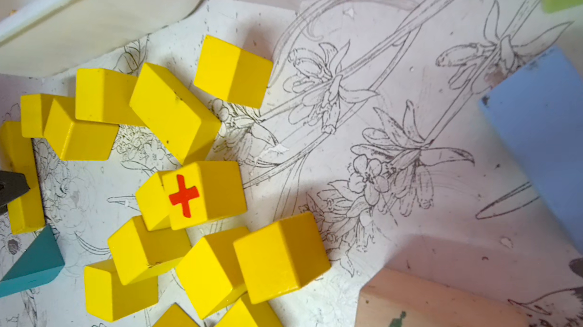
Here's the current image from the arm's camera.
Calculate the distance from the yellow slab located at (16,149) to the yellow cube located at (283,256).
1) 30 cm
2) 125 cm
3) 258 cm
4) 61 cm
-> 1
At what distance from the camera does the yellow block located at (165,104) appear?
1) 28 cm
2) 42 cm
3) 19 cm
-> 3
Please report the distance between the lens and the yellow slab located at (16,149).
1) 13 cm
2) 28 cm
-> 2
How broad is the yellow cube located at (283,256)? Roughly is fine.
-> 4 cm
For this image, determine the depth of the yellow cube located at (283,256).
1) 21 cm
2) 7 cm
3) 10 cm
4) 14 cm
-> 4
